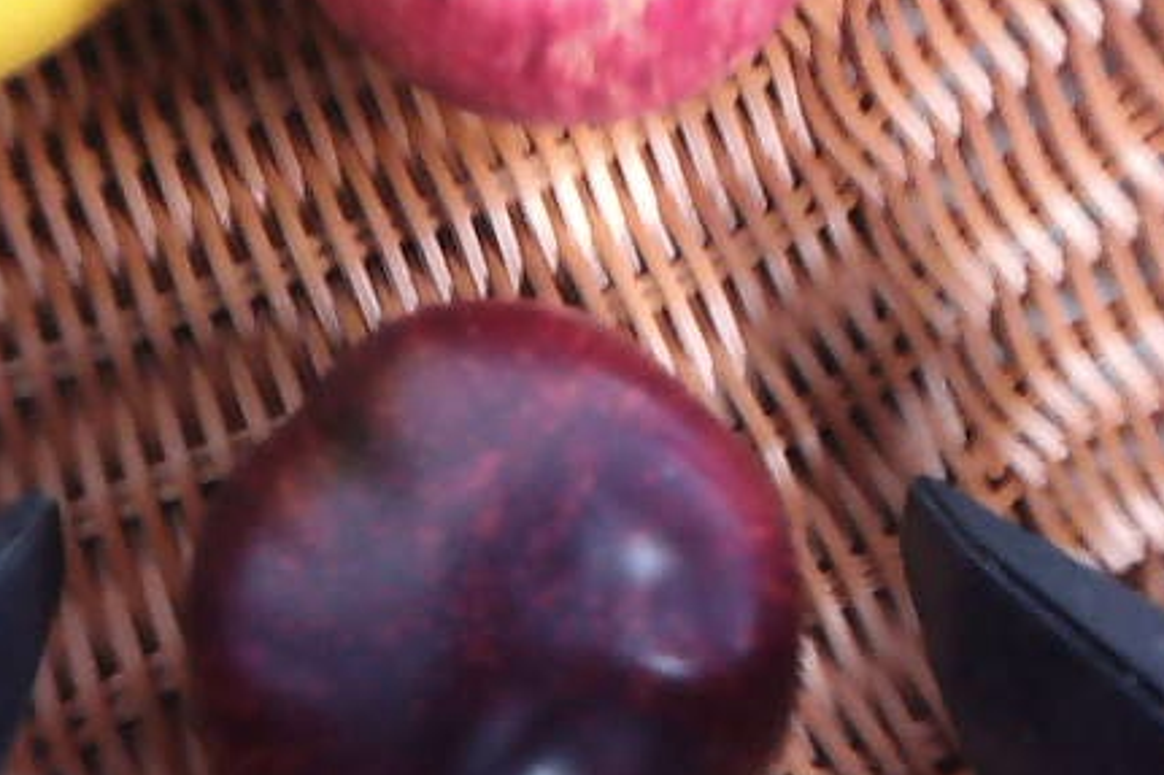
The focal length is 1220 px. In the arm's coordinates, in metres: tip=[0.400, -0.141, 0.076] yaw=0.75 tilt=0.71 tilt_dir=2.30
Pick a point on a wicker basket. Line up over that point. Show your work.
Wicker basket: at (1114, 255)
Where the gripper would land: (497, 520)
Gap right in the image: about 0.073 m
Gap up in the image: about 0.032 m
Image right, in the arm's axes = (cos(yaw), sin(yaw)) = (cos(0.75), sin(0.75)) = (0.732, 0.682)
Image up, in the arm's axes = (-sin(yaw), cos(yaw)) = (-0.682, 0.732)
Move = gap right * image right + gap up * image up = 0.073 * (0.732, 0.682) + 0.032 * (-0.682, 0.732) = (0.032, 0.073) m
Target = tip + move = (0.400, -0.141) + (0.032, 0.073) = (0.432, -0.068) m
Length of the move = sqrt(0.032^2 + 0.073^2) = 0.080 m
Lined up before the move (within 0.02 m)? 0.080 >= 0.02, so no
